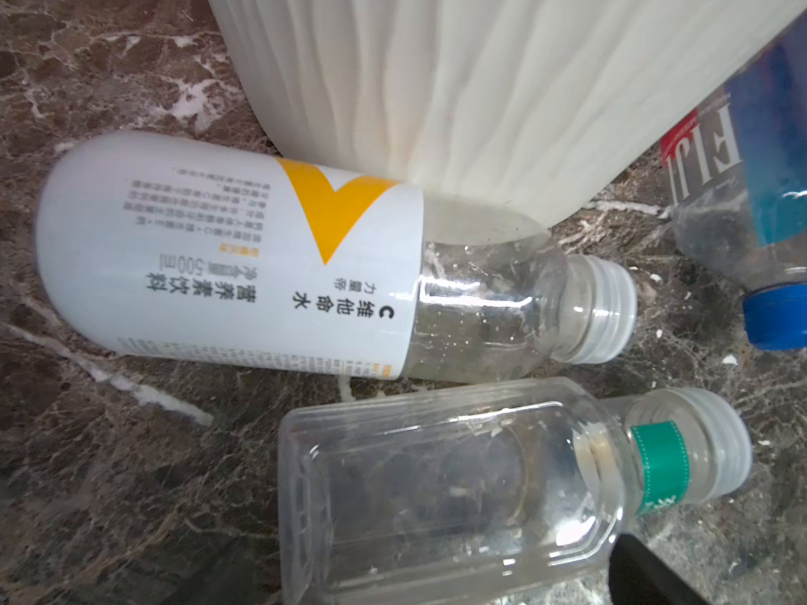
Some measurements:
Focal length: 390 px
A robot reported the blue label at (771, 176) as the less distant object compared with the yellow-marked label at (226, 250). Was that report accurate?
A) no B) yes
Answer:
A
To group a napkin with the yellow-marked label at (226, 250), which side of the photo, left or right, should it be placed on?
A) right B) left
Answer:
B
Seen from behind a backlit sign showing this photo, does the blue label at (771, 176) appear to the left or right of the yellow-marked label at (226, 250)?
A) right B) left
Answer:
B
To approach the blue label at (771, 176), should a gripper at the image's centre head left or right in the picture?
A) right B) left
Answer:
A
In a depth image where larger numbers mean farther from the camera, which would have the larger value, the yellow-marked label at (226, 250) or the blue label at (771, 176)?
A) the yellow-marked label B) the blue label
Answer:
B
